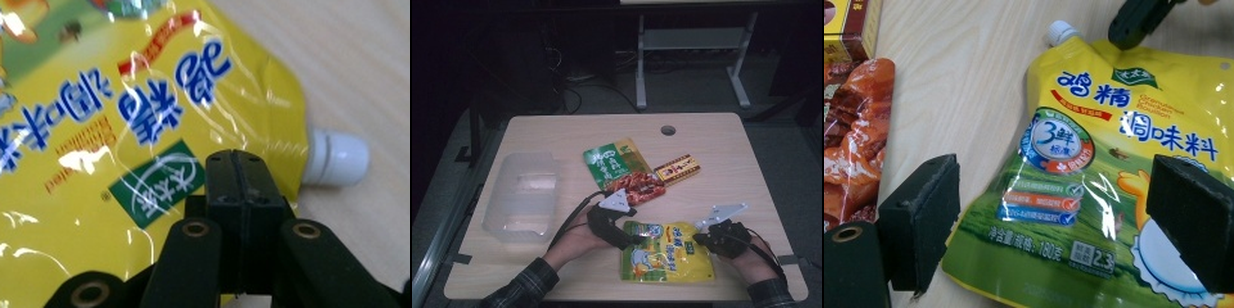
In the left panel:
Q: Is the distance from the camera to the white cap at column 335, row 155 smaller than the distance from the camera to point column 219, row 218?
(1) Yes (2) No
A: (2) No
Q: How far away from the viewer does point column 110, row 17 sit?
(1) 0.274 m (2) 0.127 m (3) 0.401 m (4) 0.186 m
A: (2) 0.127 m
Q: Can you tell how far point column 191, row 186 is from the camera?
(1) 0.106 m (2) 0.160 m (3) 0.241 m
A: (1) 0.106 m
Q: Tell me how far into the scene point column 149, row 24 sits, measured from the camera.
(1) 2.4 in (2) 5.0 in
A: (2) 5.0 in
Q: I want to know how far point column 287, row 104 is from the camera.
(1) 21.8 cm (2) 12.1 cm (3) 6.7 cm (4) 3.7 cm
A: (2) 12.1 cm
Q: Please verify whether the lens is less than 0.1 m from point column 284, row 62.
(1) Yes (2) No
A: (2) No
